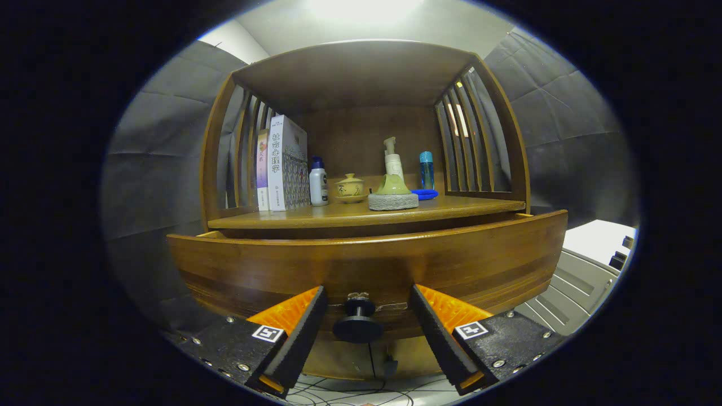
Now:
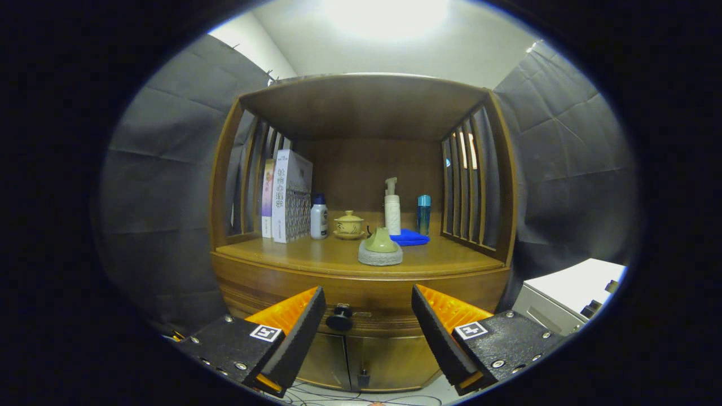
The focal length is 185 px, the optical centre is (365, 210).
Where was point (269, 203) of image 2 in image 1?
[264, 172]
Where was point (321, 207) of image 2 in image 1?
[320, 171]
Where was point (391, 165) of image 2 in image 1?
[387, 130]
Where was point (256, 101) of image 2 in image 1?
[247, 74]
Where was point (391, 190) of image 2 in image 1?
[390, 150]
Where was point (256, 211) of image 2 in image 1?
[251, 185]
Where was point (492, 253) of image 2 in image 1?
[508, 196]
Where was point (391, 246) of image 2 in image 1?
[405, 189]
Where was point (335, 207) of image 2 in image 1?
[334, 175]
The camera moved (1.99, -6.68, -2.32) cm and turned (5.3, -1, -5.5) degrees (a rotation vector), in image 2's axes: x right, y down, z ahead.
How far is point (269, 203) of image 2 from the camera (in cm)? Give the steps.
Match in image 1: (264, 172)
Lens distortion: too large to triangulate
Depth ≈ 42.7 cm
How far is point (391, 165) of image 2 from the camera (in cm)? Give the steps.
Match in image 1: (387, 130)
Lens distortion: too large to triangulate
Depth ≈ 58.6 cm
